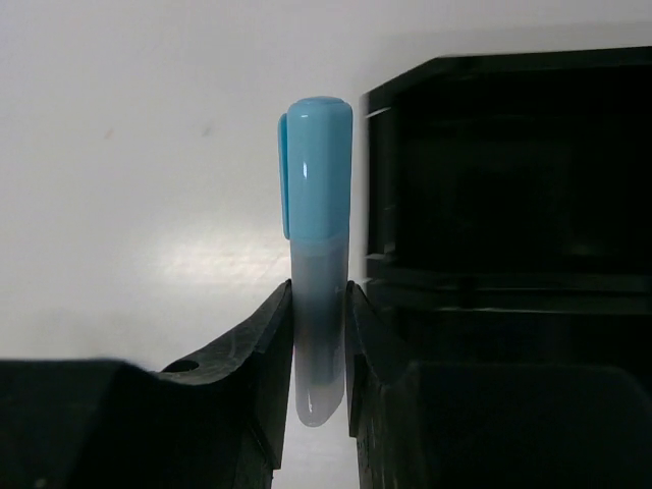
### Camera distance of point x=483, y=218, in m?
0.271 meters

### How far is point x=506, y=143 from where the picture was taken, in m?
0.267 meters

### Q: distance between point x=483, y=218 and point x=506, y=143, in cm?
5.3 centimeters

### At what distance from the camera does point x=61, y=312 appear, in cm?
31.5 centimeters

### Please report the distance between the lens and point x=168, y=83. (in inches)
11.9 inches

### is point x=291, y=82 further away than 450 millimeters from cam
No

